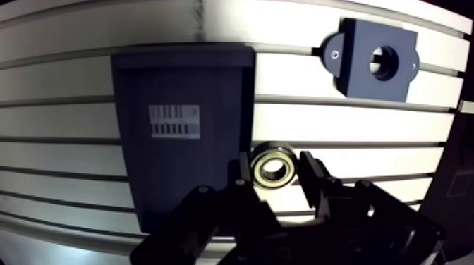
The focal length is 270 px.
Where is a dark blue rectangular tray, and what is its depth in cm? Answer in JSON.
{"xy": [177, 176], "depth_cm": 29.4}
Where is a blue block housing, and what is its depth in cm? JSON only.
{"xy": [355, 73], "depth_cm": 22.4}
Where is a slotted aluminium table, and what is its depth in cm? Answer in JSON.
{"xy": [339, 127], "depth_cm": 27.5}
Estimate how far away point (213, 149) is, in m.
0.28
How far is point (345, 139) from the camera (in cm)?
28.1
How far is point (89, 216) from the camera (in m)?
0.33
